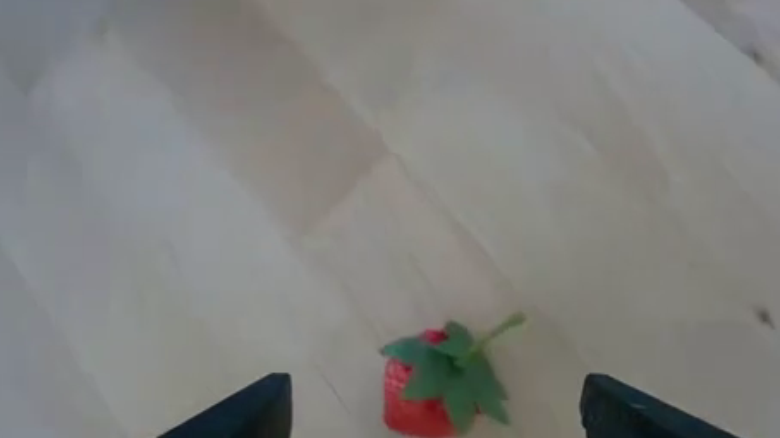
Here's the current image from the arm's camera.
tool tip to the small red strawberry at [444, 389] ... 2.0 in
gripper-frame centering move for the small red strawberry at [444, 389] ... right by 0.2 in, down by 0.9 in
